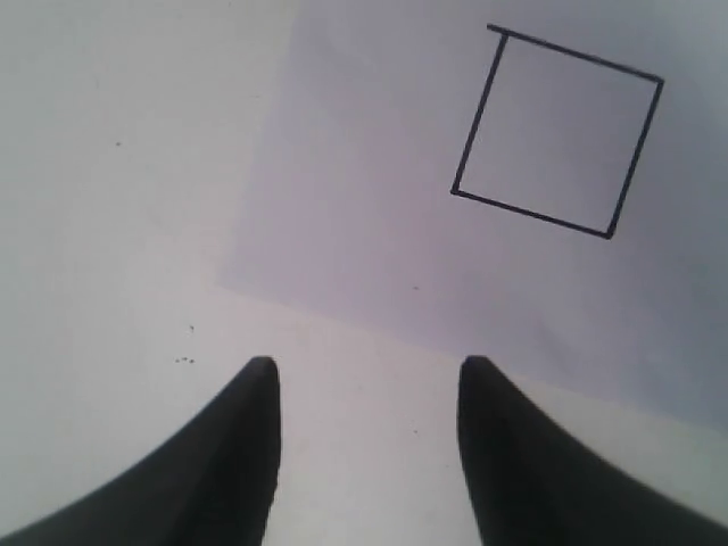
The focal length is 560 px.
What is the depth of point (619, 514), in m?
0.07
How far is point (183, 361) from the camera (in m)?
0.27
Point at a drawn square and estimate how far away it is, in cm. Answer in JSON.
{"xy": [557, 130], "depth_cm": 27.3}
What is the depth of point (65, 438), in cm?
27.4
